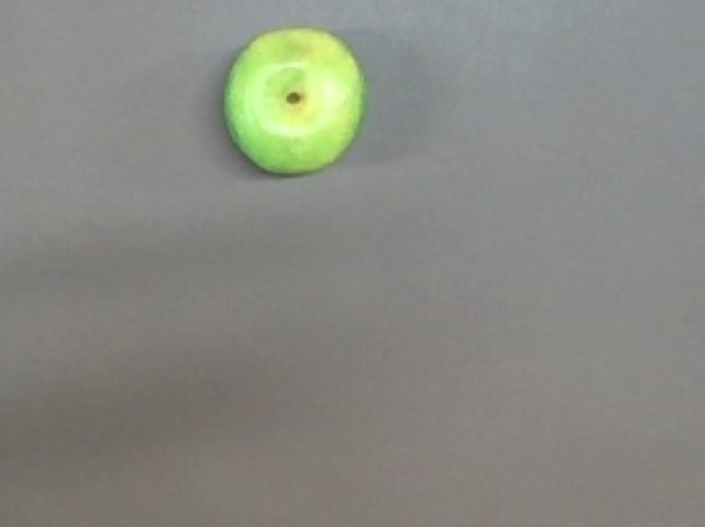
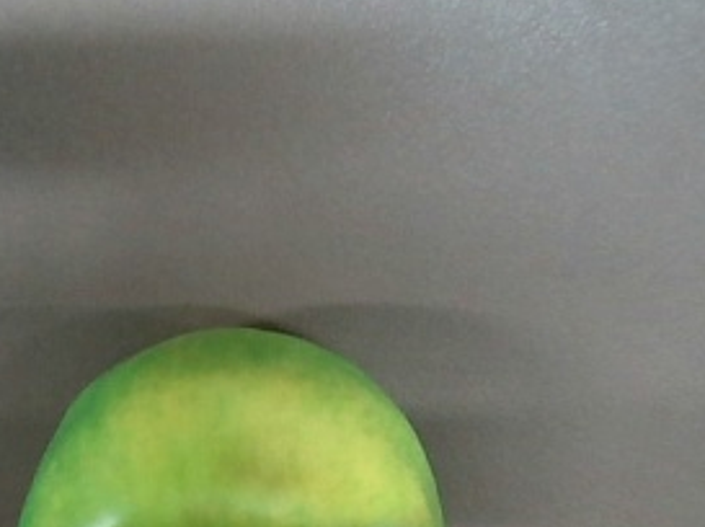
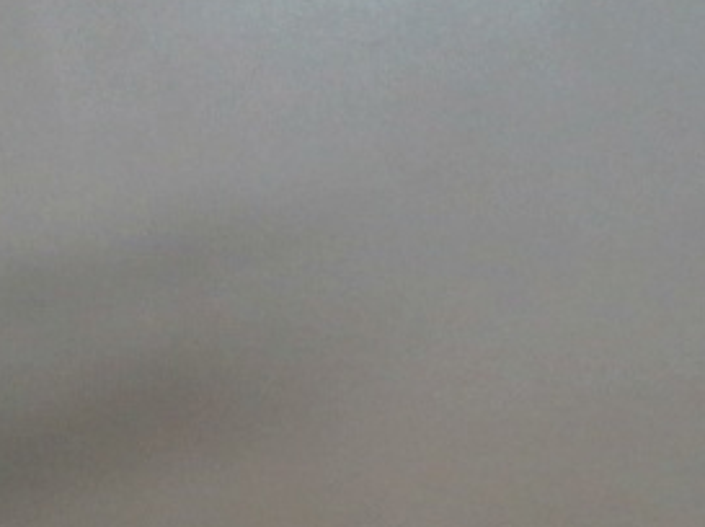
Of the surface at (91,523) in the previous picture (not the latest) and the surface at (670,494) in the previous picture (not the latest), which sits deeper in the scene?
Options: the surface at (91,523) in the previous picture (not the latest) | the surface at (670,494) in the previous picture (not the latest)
the surface at (670,494) in the previous picture (not the latest)
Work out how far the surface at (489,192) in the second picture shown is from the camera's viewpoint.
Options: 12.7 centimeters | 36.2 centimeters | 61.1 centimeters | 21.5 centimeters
21.5 centimeters
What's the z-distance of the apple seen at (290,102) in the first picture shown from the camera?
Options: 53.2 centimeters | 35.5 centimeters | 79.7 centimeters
53.2 centimeters
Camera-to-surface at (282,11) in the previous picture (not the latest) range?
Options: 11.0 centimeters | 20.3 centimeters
20.3 centimeters
